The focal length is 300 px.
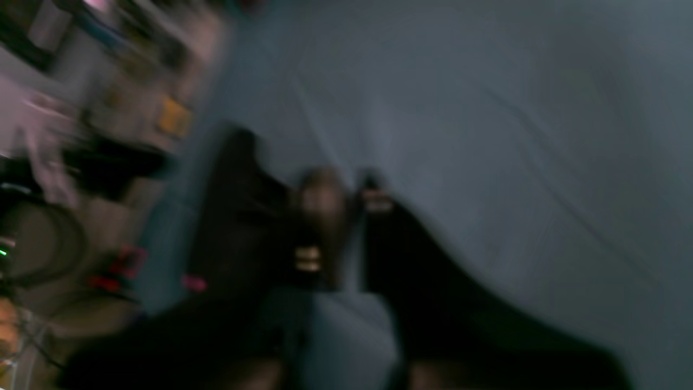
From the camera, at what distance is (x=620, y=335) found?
5.97 inches

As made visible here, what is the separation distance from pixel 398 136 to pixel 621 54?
163 millimetres

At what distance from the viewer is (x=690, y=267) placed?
0.146 m

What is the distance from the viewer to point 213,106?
54.2cm

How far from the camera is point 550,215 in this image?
0.188 meters

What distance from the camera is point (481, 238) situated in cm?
20.8

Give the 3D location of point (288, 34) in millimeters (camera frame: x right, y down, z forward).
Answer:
(-92, -251, 462)

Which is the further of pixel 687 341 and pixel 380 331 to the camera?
pixel 380 331

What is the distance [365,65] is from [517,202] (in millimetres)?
224

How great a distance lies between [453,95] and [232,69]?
439mm

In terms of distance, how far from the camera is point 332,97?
1.154 feet

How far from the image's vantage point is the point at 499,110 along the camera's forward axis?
23.0cm

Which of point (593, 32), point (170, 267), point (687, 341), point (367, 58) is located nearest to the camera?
point (687, 341)

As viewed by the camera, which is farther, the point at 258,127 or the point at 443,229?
the point at 258,127

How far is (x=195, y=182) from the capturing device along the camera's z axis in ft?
1.609

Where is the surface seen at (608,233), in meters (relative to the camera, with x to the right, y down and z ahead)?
(0.151, 0.022, 0.169)

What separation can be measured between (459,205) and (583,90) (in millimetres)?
112

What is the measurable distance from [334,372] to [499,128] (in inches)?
8.87

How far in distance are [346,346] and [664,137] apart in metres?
0.244

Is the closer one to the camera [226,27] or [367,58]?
[367,58]

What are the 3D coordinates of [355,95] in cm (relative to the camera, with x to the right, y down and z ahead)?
(1.0, -11.1, 32.9)

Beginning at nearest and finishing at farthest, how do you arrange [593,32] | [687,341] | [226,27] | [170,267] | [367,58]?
[687,341] < [593,32] < [367,58] < [170,267] < [226,27]

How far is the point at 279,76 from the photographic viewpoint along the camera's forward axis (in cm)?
43.7
